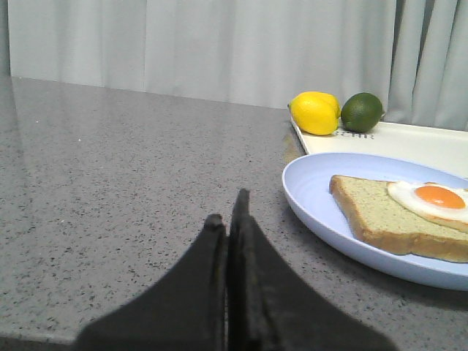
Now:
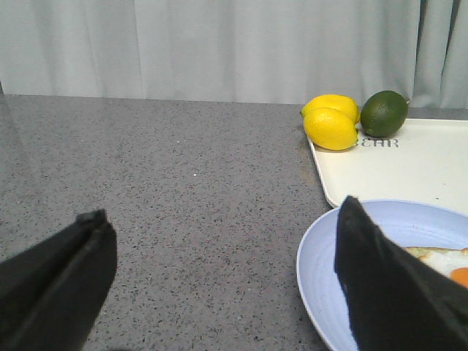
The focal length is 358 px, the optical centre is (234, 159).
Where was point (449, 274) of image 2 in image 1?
[413, 191]
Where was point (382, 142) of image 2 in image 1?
[359, 135]
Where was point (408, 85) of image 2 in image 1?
[383, 99]
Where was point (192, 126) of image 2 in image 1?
[188, 112]
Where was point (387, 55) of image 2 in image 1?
[366, 69]
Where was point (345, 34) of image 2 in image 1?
[330, 48]
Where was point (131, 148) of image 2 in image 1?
[131, 118]
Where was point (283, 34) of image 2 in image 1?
[276, 42]
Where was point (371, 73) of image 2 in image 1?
[351, 85]
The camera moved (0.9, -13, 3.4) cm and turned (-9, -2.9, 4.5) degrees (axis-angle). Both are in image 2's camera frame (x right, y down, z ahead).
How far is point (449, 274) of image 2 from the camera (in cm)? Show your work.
Same point in image 1: (413, 191)
Lens distortion: small
Without the rotation = (413, 191) rotated by (9, 2.9, -4.5) degrees = (436, 119)
Shift in y = 119 - 274 = -155 px
Pixels from centre = 119 - 159 = -40 px
Depth = (focal length * move down - pixels from centre * move ahead) / shift = (358 * (-13) - (-40) * 3.4) / (-155) = (-4654 - (-136)) / (-155) = -4518 / (-155) = 29.1 cm
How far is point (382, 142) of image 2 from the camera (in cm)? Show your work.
Same point in image 1: (359, 135)
Lens distortion: small
Without the rotation = (359, 135) rotated by (9, 2.9, -4.5) degrees = (379, 65)
Shift in y = 65 - 142 = -77 px
Pixels from centre = 65 - 159 = -94 px
Depth = (focal length * move down - pixels from centre * move ahead) / shift = (358 * (-13) - (-94) * 3.4) / (-77) = (-4654 - (-319.6)) / (-77) = -4334.4 / (-77) = 56.3 cm
